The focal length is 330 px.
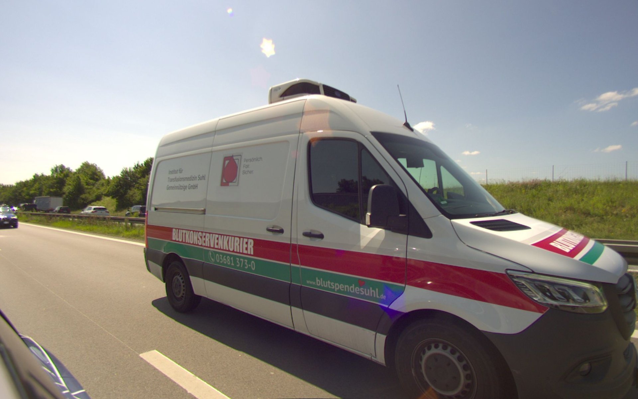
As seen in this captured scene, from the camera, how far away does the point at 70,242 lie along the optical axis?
1391 centimetres

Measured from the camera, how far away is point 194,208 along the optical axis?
458cm

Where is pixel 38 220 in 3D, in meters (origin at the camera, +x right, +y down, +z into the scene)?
(-25.55, 2.02, 30.74)

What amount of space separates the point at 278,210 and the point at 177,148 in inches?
79.0

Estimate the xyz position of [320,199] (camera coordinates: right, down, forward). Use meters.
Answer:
(0.09, 0.02, 5.17)

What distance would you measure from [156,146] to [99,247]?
883cm

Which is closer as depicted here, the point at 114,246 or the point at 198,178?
the point at 198,178

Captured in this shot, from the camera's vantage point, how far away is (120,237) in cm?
1548

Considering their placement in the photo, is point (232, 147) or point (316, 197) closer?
point (232, 147)

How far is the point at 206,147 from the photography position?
4411 millimetres

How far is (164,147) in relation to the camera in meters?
5.05

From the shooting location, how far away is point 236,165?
441 centimetres

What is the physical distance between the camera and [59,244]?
13014mm

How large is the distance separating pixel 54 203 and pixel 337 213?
301ft

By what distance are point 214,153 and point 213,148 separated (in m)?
0.11

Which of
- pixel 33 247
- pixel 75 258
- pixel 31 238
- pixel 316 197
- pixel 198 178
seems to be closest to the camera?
pixel 198 178

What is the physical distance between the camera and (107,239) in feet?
49.0

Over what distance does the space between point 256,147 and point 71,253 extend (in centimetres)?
918

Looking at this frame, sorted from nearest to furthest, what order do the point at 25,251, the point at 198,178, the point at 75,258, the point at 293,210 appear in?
the point at 293,210
the point at 198,178
the point at 75,258
the point at 25,251

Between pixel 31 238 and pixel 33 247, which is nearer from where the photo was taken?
pixel 33 247

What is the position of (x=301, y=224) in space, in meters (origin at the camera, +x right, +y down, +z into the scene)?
(-0.13, 0.27, 3.52)

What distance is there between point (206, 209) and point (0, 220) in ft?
94.9

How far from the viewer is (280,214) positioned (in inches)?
144
